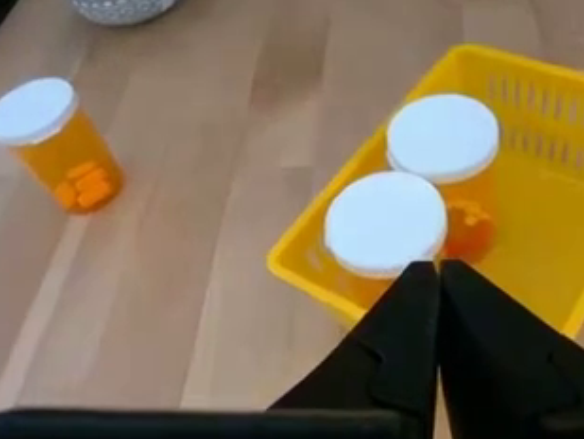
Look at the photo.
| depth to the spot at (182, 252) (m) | 0.323 |
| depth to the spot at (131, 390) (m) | 0.279 |
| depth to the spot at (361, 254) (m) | 0.202 |
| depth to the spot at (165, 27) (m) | 0.466 |
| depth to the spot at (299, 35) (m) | 0.421 |
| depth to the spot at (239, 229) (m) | 0.323 |
